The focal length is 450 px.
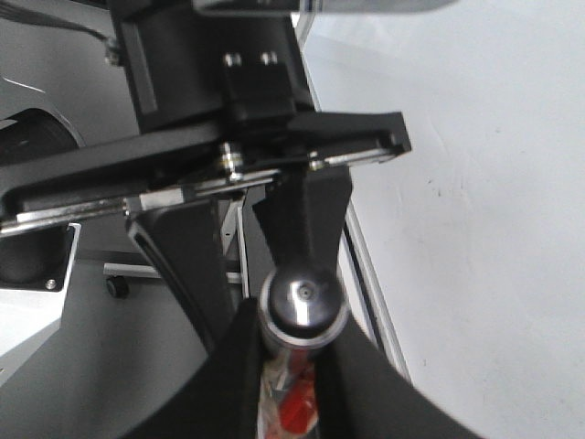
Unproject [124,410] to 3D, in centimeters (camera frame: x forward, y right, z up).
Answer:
(108.9, -41.3, -48.3)

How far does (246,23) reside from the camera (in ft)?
0.45

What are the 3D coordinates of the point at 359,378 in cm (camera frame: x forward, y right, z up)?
(7.7, 1.1, -2.9)

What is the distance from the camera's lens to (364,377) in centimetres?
7.7

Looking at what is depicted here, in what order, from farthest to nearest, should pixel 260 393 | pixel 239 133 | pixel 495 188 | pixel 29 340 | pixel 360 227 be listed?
pixel 360 227 > pixel 29 340 > pixel 495 188 > pixel 239 133 > pixel 260 393

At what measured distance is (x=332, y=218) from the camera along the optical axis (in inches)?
6.32

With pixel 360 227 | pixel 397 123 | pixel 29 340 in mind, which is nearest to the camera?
pixel 397 123

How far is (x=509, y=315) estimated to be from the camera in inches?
12.04

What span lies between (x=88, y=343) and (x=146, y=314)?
164 mm

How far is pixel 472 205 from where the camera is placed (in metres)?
0.35

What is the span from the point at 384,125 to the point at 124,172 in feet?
0.33

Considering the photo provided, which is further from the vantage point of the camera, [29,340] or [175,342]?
[175,342]

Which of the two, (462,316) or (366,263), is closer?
(462,316)

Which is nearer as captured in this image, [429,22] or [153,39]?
[153,39]

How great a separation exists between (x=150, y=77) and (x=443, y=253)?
29.8 cm

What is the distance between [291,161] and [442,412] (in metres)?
0.11

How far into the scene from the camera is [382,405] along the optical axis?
0.225ft

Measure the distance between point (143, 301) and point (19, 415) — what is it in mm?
394

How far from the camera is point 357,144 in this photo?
17.8 centimetres

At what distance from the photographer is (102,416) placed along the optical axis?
1065 mm

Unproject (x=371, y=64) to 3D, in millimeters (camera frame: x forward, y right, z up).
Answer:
(525, 88, 170)

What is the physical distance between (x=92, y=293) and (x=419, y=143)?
44.56 inches

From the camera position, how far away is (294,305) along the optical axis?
0.266 ft
